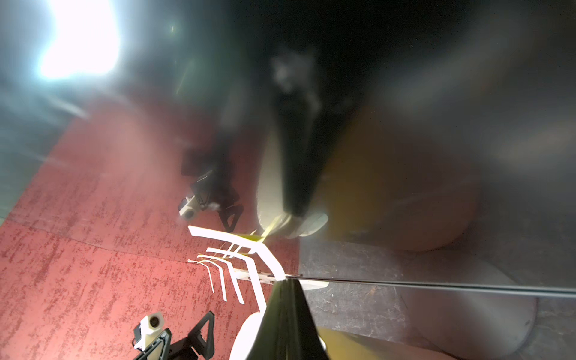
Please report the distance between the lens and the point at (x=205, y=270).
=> 749 mm
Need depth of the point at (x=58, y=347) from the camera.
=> 546 mm
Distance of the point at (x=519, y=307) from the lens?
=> 247 mm
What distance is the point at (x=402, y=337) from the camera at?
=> 369 mm
